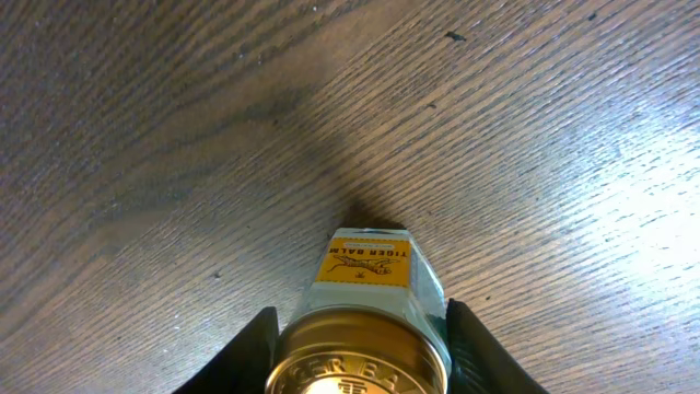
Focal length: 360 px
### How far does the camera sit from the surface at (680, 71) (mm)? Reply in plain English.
The scene depth at the surface at (680, 71) is 85 millimetres.

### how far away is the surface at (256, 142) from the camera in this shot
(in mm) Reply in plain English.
The surface at (256, 142) appears at a camera distance of 112 millimetres.

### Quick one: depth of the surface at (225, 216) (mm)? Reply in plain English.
The depth of the surface at (225, 216) is 124 millimetres.

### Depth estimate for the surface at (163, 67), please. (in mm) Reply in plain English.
The depth of the surface at (163, 67) is 108 millimetres.

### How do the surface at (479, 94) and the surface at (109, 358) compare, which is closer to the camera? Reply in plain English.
Of the surface at (479, 94) and the surface at (109, 358), the one in front from the camera's view is the surface at (479, 94).

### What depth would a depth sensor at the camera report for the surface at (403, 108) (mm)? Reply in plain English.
The estimated depth of the surface at (403, 108) from the camera is 100 millimetres.

